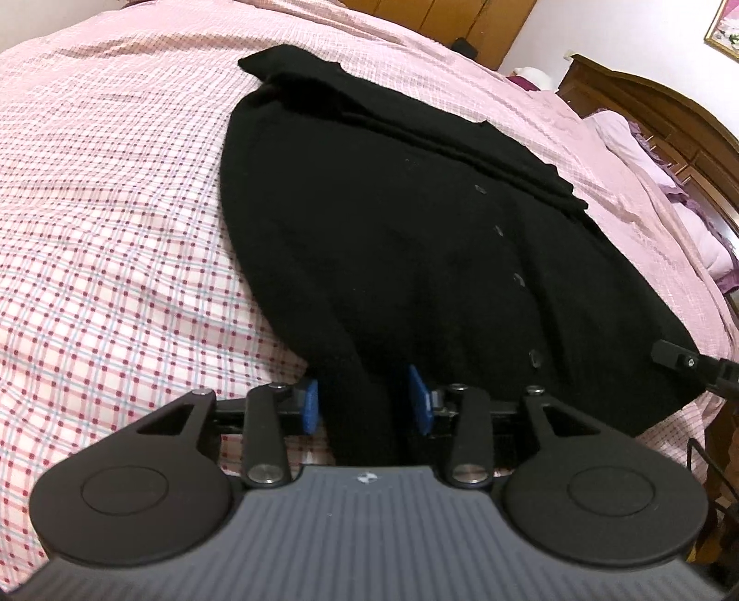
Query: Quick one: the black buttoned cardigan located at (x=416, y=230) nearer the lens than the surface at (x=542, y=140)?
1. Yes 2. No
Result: 1
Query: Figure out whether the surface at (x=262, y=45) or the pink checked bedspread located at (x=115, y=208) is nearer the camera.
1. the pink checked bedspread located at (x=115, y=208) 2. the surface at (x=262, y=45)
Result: 1
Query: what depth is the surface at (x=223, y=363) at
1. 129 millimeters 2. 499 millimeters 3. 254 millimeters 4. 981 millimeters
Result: 1
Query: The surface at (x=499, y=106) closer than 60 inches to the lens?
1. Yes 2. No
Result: 1
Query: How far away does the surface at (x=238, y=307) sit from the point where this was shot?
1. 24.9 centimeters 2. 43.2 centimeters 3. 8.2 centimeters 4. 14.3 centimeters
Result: 4
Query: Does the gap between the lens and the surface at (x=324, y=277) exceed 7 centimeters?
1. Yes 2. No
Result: 1
